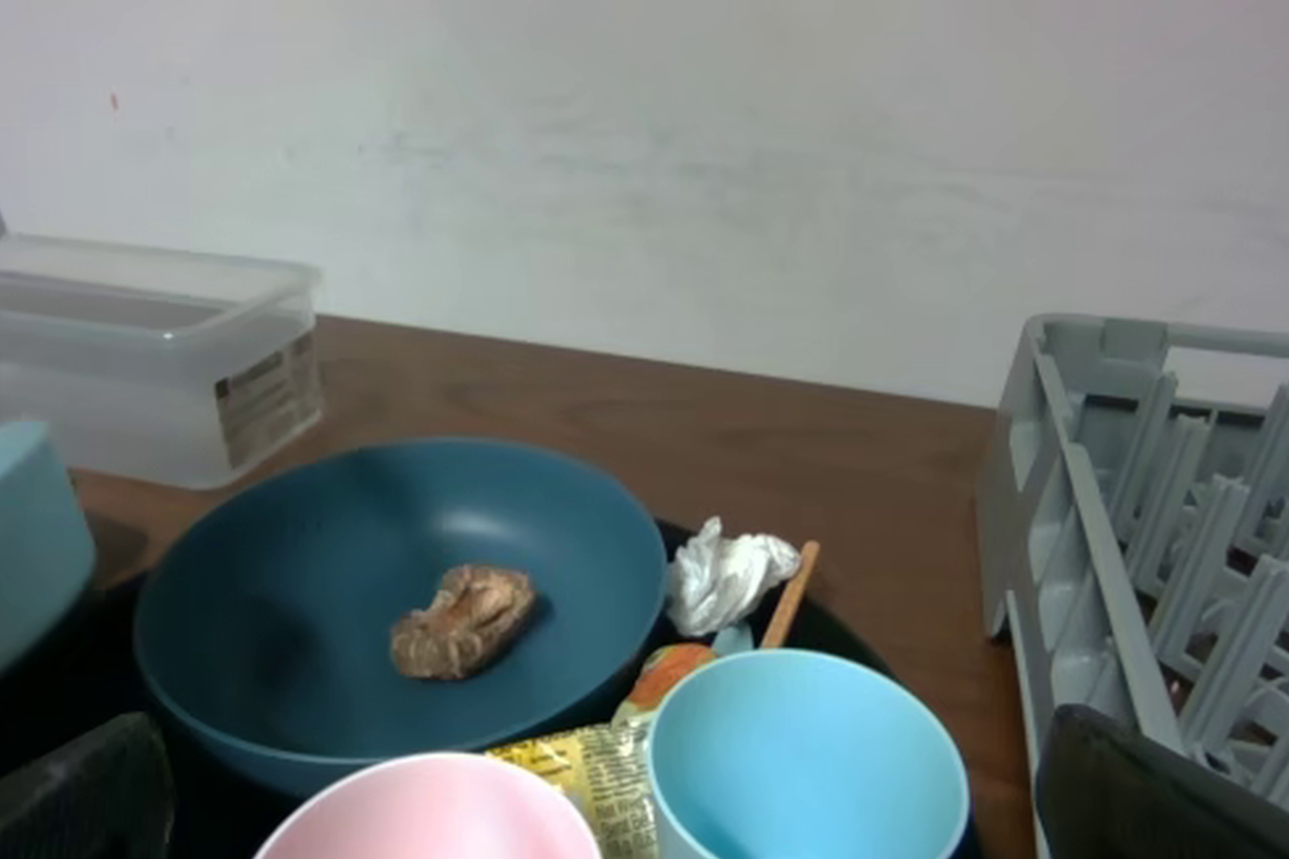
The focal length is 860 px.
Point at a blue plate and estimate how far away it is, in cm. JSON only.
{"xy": [280, 591], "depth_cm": 37.7}
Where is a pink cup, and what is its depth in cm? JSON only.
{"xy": [438, 855], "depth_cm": 21.2}
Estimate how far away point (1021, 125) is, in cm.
50.0
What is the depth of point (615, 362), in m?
0.652
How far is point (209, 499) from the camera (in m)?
0.473
